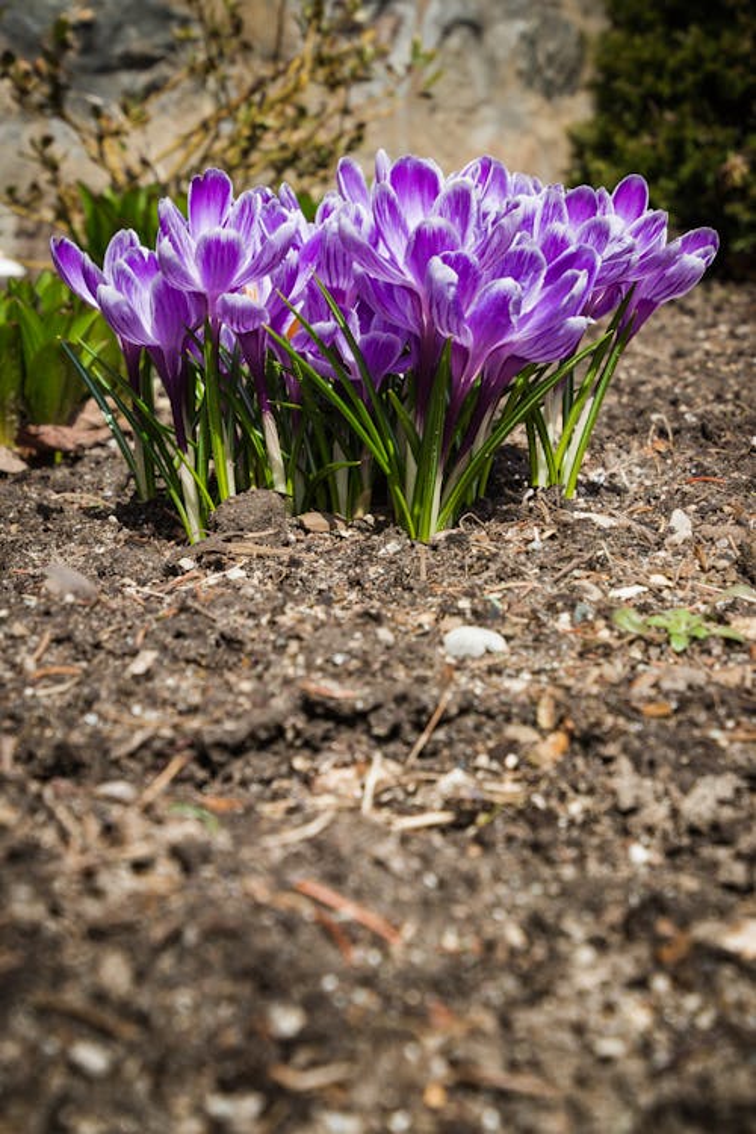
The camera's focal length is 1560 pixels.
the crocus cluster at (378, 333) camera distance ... 22 inches.
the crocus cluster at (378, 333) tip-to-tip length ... 9 inches.
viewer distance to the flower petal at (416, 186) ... 21 inches.
